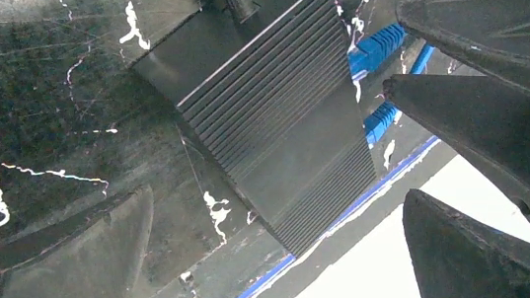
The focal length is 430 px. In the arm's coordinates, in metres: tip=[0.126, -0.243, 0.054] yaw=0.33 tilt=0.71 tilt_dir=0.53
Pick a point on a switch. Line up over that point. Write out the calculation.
Switch: pixel (286, 122)
Spot straight below the gripper: (243, 166)
Offset right in the picture ≈ 0.021 m
Offset up in the picture ≈ 0.010 m
Picture right, in the arm's axes = (cos(yaw), sin(yaw)) = (cos(0.33), sin(0.33)) = (0.946, 0.324)
Picture up, in the arm's axes = (-sin(yaw), cos(yaw)) = (-0.324, 0.946)
Move = offset right × picture right + offset up × picture up = 0.021 × (0.946, 0.324) + 0.010 × (-0.324, 0.946) = (0.017, 0.016) m
New position = tip + move = (0.126, -0.243) + (0.017, 0.016) = (0.143, -0.227) m
Length of the move = √(0.017² + 0.016²) = 0.023 m
Already lined up (within 0.02 m)? 0.023 ≥ 0.02, so no
